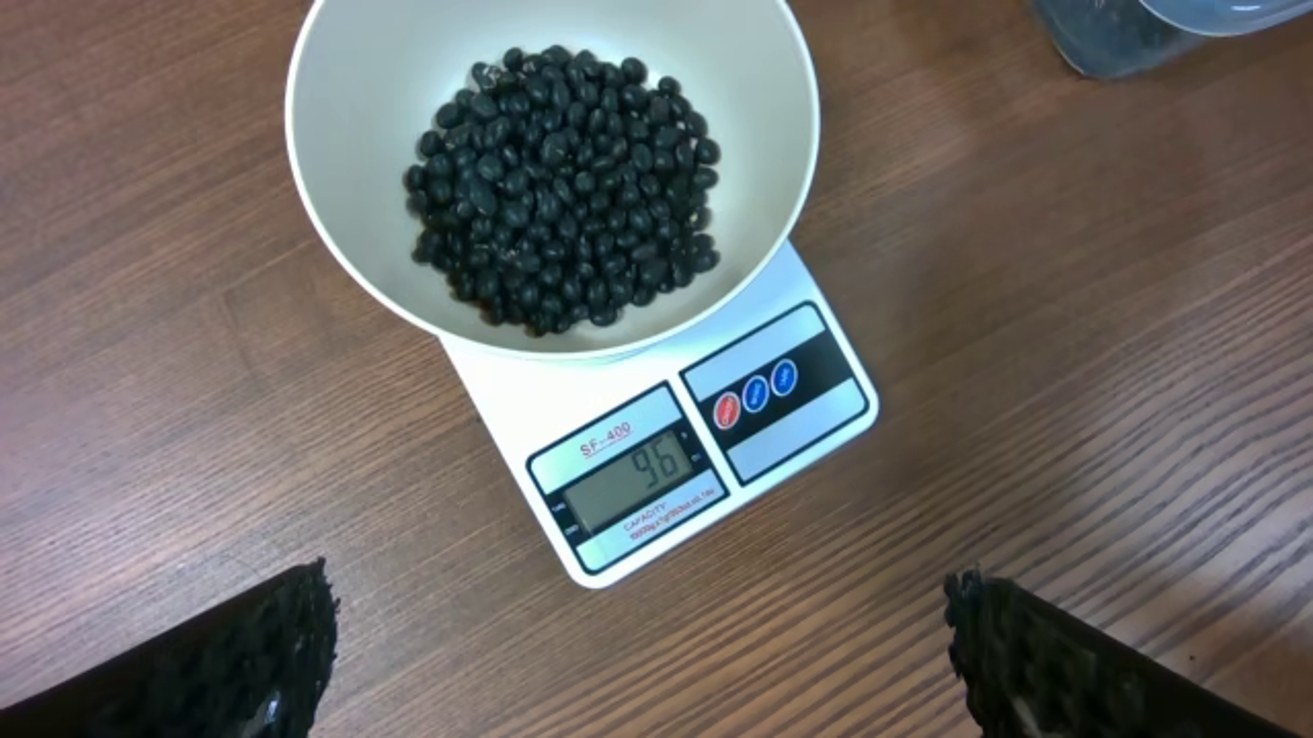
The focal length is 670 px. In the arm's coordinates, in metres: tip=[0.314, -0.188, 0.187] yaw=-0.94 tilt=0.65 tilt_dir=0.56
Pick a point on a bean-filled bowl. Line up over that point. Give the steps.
Bean-filled bowl: pixel (548, 226)
Going straight down, the gripper lands at: (631, 534)
Error right in the picture ≈ -0.035 m
Error up in the picture ≈ 0.116 m
Picture right, in the arm's axes = (cos(yaw), sin(yaw)) = (cos(-0.94), sin(-0.94)) = (0.590, -0.808)
Picture up, in the arm's axes = (-sin(yaw), cos(yaw)) = (0.808, 0.590)
Move = error right × picture right + error up × picture up = -0.035 × (0.590, -0.808) + 0.116 × (0.808, 0.590) = (0.073, 0.097) m
Target = tip + move = (0.314, -0.188) + (0.073, 0.097) = (0.387, -0.091) m
Length of the move = √(0.073² + 0.097²) = 0.121 m
Lined up before the move (within 0.02 m)? 0.121 ≥ 0.02, so no
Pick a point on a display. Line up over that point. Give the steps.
Display: pixel (653, 468)
Going straight down, the gripper lands at: (631, 534)
Error right in the picture ≈ 0.008 m
Error up in the picture ≈ 0.026 m
Picture right, in the arm's axes = (cos(yaw), sin(yaw)) = (cos(-0.94), sin(-0.94)) = (0.590, -0.808)
Picture up, in the arm's axes = (-sin(yaw), cos(yaw)) = (0.808, 0.590)
Move = error right × picture right + error up × picture up = 0.008 × (0.590, -0.808) + 0.026 × (0.808, 0.590) = (0.026, 0.009) m
Target = tip + move = (0.314, -0.188) + (0.026, 0.009) = (0.340, -0.179) m
Length of the move = √(0.026² + 0.009²) = 0.028 m
Lined up before the move (within 0.02 m)? 0.028 ≥ 0.02, so no
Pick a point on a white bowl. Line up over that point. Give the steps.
White bowl: pixel (384, 54)
Going straight down, the gripper lands at: (631, 534)
Error right in the picture ≈ -0.094 m
Error up in the picture ≈ 0.171 m
Picture right, in the arm's axes = (cos(yaw), sin(yaw)) = (cos(-0.94), sin(-0.94)) = (0.590, -0.808)
Picture up, in the arm's axes = (-sin(yaw), cos(yaw)) = (0.808, 0.590)
Move = error right × picture right + error up × picture up = -0.094 × (0.590, -0.808) + 0.171 × (0.808, 0.590) = (0.083, 0.177) m
Target = tip + move = (0.314, -0.188) + (0.083, 0.177) = (0.397, -0.011) m
Length of the move = √(0.083² + 0.177²) = 0.195 m
Lined up before the move (within 0.02 m)? 0.195 ≥ 0.02, so no
